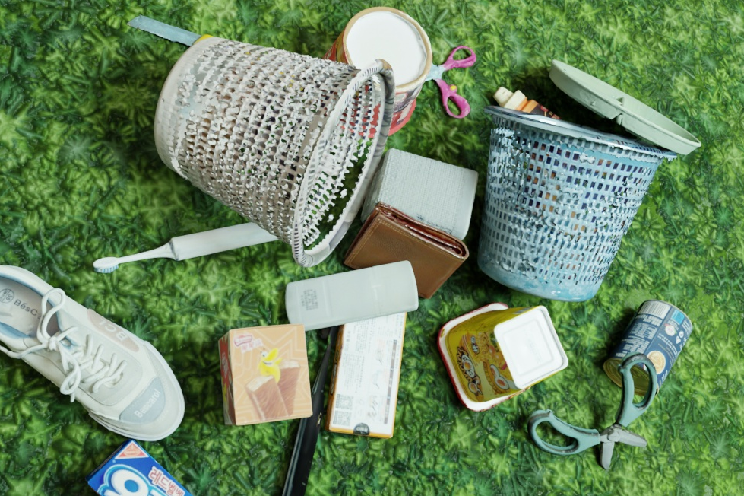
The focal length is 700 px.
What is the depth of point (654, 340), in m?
0.891
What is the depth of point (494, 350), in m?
0.763
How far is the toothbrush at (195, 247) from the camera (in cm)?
76.9
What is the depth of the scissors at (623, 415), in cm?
86.7
